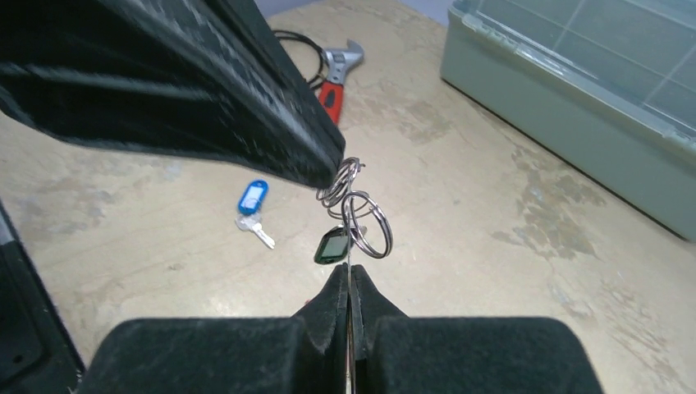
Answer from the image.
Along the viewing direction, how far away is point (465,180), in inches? It's roughly 17.3 in from the lens.
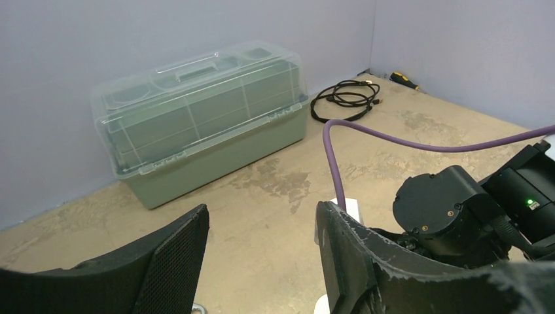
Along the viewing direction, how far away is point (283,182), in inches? It's roughly 23.4 in from the lens.
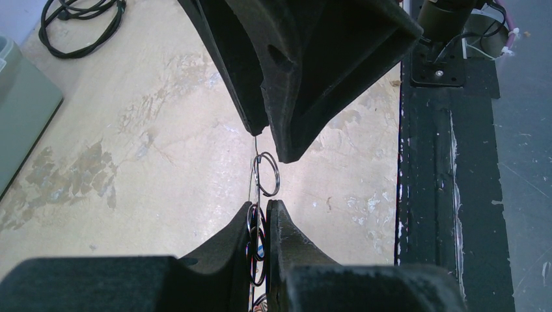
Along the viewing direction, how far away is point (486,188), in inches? It's roughly 12.7 in from the lens.
